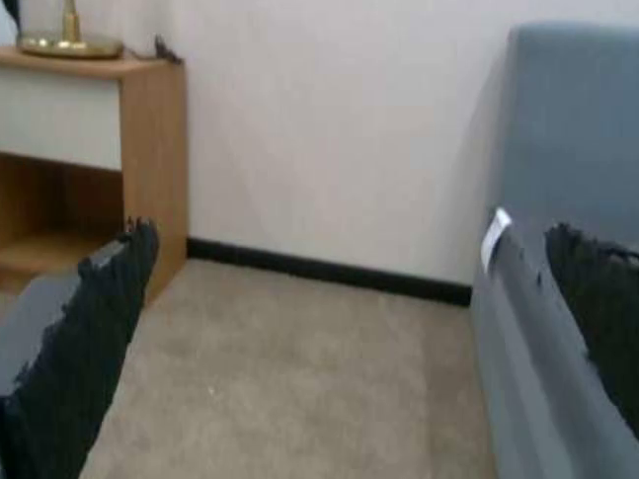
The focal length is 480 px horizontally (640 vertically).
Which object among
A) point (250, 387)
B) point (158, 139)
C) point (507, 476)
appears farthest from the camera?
point (158, 139)

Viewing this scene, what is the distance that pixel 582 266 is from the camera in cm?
11.3

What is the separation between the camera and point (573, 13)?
1.156 m

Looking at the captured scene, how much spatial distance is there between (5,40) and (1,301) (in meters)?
0.536

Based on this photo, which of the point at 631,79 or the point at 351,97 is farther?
the point at 351,97

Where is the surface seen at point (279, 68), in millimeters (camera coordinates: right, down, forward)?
(-106, -344, 1294)

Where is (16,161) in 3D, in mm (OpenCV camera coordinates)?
(-776, -150, 1224)

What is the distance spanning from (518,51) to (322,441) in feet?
2.532

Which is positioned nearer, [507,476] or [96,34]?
[507,476]

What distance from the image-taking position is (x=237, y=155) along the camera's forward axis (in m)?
1.360

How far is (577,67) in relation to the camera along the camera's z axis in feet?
3.437

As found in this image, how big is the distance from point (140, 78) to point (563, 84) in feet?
3.071

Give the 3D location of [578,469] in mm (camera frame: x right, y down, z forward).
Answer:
(276, 184, 514)

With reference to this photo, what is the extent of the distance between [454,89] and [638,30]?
39.7cm

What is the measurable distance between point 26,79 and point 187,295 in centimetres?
51.8

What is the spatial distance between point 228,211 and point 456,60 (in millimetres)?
693

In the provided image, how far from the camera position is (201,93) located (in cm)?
134.0

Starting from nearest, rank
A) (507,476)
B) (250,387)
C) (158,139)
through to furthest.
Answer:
(507,476)
(250,387)
(158,139)

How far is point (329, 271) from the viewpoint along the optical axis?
1391mm

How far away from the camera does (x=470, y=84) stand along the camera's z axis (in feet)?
4.030

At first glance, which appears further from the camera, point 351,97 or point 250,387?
point 351,97

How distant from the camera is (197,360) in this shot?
1.036 metres

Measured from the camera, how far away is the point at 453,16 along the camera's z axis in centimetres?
119.9
